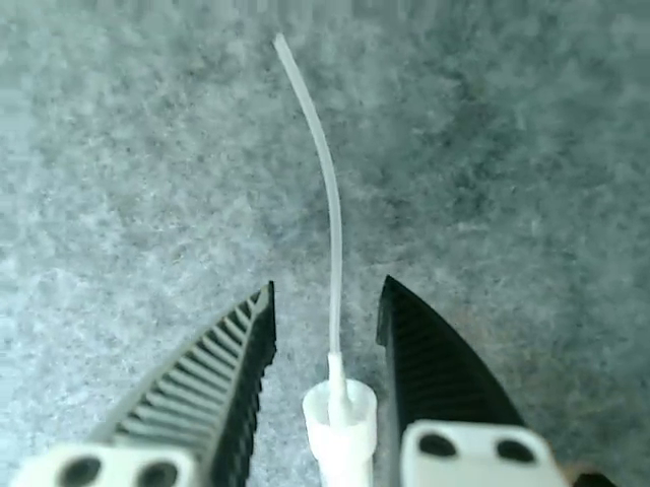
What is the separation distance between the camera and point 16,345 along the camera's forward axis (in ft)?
0.509

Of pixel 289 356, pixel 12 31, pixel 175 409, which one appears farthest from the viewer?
pixel 289 356

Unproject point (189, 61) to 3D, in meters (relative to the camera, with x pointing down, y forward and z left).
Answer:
(-0.049, 0.120, 0.035)

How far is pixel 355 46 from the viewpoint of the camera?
4.59 inches

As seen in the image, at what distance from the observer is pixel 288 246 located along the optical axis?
0.137m

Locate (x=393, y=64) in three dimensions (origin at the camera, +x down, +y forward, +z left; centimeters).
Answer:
(-4.7, 11.8, -1.8)

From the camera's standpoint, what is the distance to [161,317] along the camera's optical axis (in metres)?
0.148

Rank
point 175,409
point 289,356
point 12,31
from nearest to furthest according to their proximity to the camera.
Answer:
point 175,409, point 12,31, point 289,356

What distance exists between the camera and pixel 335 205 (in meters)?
0.132

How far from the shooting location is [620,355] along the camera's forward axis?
5.66 inches

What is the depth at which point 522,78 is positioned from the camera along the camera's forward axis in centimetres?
11.7

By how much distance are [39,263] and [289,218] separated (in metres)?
0.081

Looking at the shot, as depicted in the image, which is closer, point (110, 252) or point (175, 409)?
point (175, 409)

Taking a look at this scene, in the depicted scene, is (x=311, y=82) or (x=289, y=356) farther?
(x=289, y=356)

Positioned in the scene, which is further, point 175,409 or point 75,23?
point 75,23

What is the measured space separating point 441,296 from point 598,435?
7.6 centimetres

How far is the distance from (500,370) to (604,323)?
34 mm

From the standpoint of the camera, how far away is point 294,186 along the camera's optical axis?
0.131m

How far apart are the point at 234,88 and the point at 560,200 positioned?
0.094 meters

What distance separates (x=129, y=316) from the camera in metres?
0.149

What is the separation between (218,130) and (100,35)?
0.124 ft

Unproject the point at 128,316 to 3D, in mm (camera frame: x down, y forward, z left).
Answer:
(22, 149, 63)

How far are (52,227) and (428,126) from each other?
11.5 cm
